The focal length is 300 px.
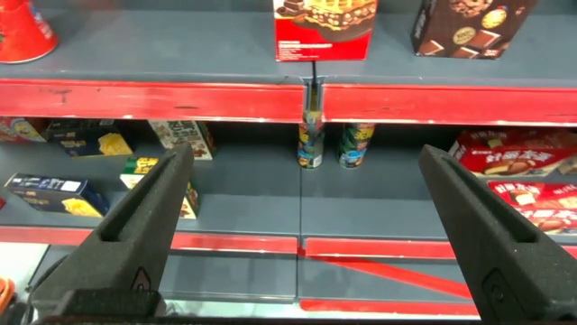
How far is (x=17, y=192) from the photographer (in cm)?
61.8

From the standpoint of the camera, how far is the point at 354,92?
12.27 inches

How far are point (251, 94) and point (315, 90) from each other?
0.07m

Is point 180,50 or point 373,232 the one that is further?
point 373,232

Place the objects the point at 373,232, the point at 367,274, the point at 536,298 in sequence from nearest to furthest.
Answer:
1. the point at 536,298
2. the point at 373,232
3. the point at 367,274

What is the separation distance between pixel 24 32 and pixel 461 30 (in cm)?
46.1

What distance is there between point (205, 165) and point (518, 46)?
0.66 m

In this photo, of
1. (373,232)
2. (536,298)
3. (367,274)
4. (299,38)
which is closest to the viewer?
(536,298)

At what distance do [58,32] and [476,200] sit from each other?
470mm

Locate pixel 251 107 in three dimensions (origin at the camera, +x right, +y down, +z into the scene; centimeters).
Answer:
(-3.8, -5.8, 32.1)

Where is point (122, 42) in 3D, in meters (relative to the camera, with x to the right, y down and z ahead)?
(-0.196, -0.141, 0.351)

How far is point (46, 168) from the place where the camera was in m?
0.76

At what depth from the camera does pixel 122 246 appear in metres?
0.07

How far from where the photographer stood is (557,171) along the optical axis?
71.2cm

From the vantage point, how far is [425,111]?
32.6 cm

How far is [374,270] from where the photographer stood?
1.02 meters

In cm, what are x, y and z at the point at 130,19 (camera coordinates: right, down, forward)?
(-20.3, -18.5, 38.4)

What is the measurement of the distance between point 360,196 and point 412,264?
0.48 metres

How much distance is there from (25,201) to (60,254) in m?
0.64

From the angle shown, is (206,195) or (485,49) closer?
(485,49)

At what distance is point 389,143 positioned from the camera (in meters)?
0.81

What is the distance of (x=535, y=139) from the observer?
25.35 inches

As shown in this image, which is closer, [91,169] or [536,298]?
[536,298]
